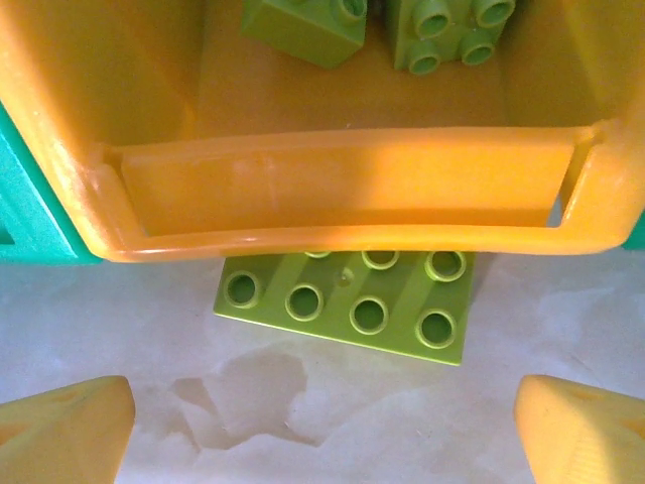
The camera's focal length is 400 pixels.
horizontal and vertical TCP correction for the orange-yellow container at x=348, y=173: 5 millimeters right / 51 millimeters up
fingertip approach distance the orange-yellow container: 10 millimeters
